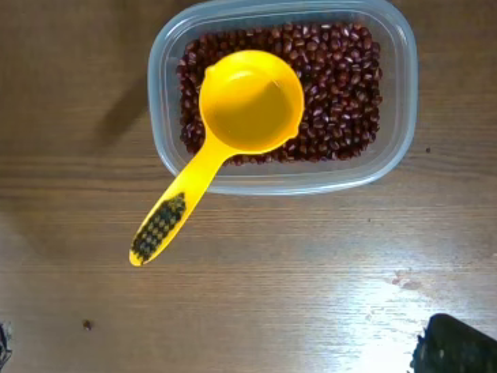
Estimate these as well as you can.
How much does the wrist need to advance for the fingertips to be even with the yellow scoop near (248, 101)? I'd say 198 millimetres.
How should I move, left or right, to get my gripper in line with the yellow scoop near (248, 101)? It's right for the yellow scoop near (248, 101).
